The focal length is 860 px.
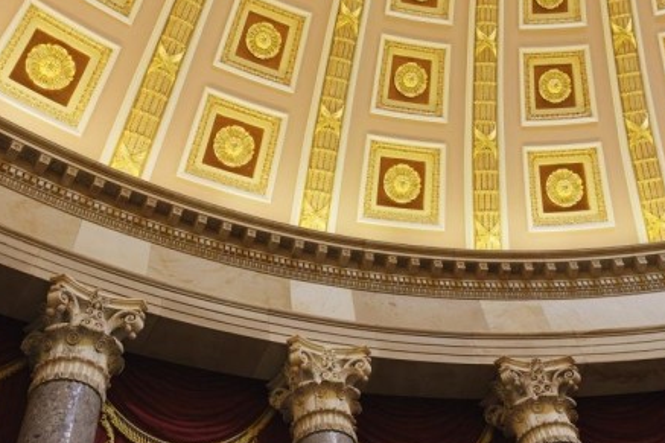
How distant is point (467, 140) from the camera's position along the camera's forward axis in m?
14.1

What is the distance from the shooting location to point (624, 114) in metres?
14.3

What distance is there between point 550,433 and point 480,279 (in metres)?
2.52

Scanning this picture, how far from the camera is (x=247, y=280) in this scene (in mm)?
10891

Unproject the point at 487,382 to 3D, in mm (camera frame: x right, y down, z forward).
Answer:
(2003, 2078, 11190)

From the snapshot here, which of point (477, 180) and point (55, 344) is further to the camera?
point (477, 180)

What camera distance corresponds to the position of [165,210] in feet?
35.1

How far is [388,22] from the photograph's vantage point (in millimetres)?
14416

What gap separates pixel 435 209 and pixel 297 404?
4.75 metres

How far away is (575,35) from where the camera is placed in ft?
48.4

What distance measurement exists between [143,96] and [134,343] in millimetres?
3910

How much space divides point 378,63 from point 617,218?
15.1 feet

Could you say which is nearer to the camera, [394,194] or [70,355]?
[70,355]

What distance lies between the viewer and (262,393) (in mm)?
10706

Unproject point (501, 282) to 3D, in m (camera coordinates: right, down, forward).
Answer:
(2.34, 0.84, 11.99)

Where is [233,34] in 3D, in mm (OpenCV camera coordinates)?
(-1554, -2942, 13466)

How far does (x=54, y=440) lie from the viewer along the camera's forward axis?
8.03 meters

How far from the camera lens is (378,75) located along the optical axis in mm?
14242

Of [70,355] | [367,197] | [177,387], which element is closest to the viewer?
[70,355]

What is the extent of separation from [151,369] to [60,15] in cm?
523

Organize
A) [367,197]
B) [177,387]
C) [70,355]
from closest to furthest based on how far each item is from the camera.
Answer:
[70,355]
[177,387]
[367,197]

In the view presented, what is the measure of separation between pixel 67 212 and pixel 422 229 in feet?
18.0

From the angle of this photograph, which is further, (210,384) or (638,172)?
(638,172)
